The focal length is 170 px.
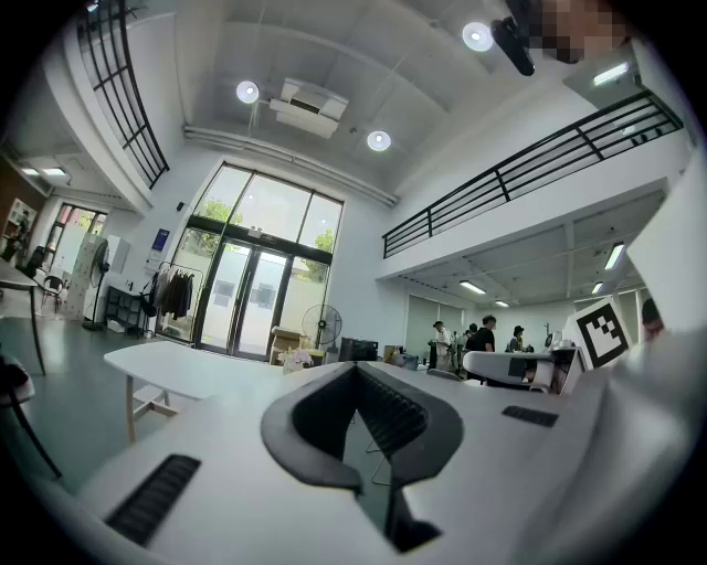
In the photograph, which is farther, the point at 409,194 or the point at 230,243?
the point at 409,194

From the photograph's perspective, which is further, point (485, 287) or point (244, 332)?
point (485, 287)

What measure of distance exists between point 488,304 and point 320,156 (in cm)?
790.6

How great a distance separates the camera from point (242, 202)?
339.2cm

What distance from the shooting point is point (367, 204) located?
15.348ft

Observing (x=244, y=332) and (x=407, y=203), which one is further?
(x=407, y=203)

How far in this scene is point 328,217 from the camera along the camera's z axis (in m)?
4.37

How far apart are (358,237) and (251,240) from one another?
2.61 metres

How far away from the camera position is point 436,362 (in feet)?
14.00

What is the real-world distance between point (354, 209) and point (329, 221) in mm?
763

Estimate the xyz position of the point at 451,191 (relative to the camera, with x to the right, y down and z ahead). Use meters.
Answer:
(2.021, -1.895, 2.951)

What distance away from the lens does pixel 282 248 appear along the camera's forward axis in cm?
363.1

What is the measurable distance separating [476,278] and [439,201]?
7.300 ft

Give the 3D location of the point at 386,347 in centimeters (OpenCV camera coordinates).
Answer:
(80.8, 164.9, 403.9)

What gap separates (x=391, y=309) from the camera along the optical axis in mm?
4349

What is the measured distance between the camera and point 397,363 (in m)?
3.56

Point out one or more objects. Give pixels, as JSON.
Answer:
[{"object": "table", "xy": [176, 370]}]

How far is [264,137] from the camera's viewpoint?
3349 mm
